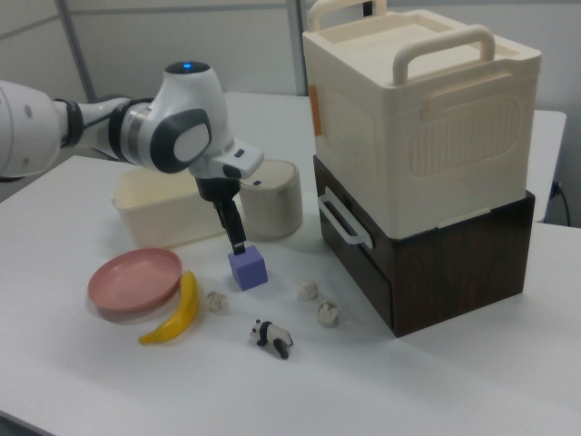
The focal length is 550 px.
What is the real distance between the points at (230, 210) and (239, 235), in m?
0.049
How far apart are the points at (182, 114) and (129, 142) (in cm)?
8.6
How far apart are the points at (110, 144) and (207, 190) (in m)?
0.180
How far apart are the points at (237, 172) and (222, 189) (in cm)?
6.2
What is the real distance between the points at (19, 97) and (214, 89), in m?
0.306
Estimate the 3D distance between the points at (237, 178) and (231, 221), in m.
0.075
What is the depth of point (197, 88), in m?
0.810
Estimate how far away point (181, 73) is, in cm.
80.5
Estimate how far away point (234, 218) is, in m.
0.935
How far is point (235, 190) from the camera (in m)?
0.949
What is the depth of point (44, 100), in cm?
62.1
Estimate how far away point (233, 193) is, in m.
0.949
